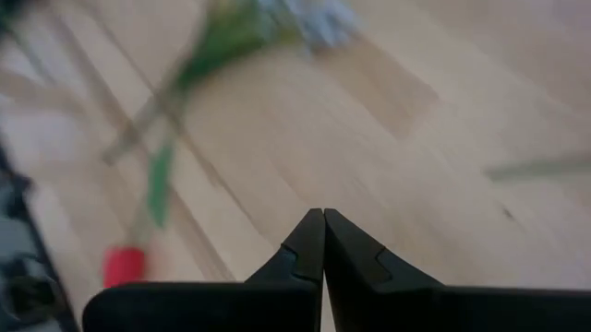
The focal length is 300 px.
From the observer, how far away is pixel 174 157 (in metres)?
0.320

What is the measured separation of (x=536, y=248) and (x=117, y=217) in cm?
38.6

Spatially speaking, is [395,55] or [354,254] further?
[395,55]

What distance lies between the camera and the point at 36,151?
40.4cm

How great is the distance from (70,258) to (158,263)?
0.131m

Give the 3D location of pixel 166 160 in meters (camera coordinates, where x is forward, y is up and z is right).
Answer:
(0.321, 0.007, -0.140)

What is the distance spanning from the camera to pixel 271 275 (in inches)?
2.37

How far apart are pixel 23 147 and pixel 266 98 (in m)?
0.375

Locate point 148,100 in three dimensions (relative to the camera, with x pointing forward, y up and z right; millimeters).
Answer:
(348, 78, -174)

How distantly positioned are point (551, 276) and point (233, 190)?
0.253 m

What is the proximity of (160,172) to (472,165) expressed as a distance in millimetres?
295

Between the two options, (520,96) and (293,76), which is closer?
(520,96)

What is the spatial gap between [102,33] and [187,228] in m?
0.306

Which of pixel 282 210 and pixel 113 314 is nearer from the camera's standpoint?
pixel 113 314

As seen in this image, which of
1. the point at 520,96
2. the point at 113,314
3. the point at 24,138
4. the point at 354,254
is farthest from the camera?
the point at 24,138

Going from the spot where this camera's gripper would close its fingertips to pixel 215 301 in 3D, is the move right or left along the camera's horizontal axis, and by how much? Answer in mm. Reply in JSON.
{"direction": "left", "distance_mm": 20}

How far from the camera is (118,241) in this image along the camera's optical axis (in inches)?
12.84

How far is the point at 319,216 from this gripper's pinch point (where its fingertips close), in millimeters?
13

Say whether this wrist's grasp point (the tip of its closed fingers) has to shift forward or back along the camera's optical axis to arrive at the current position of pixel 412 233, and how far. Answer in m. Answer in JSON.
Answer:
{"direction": "forward", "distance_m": 0.119}

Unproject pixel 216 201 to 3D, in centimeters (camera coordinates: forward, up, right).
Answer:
(29.3, -3.3, -7.9)

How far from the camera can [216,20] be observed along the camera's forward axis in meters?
0.302

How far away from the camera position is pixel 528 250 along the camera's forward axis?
202 mm

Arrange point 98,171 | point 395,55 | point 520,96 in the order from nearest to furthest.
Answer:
point 520,96
point 395,55
point 98,171

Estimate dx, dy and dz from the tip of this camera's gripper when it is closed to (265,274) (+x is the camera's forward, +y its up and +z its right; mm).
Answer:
(-48, -3, -17)

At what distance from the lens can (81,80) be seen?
0.398m

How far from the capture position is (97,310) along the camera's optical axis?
35 millimetres

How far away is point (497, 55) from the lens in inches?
9.09
